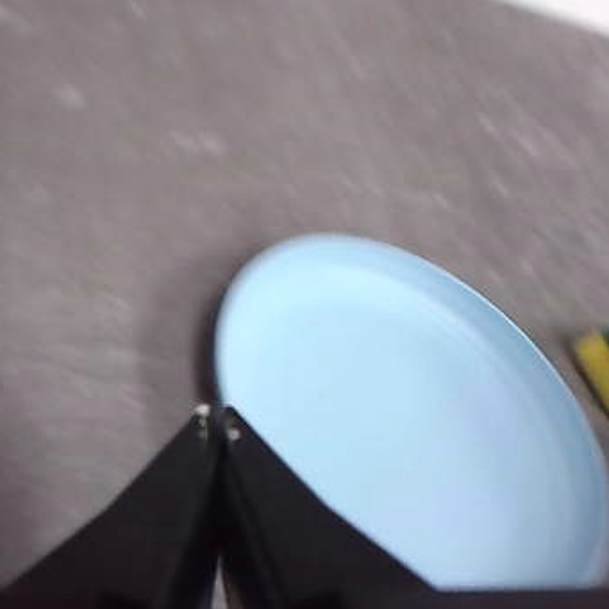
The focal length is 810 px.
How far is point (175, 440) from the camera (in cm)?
11.7
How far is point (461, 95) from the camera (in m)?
0.673
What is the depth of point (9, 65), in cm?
44.8
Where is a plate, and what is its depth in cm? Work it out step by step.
Position in the image: (418, 411)
Endpoints: (242, 269), (606, 564)
Span in the image = sqrt((606 - 242)^2 + (564 - 269)^2) = 469 px
Actual span ≈ 20.8 cm
Depth = focal length * actual span / span in the image = 810 * 20.8 / 469 = 35.9 cm
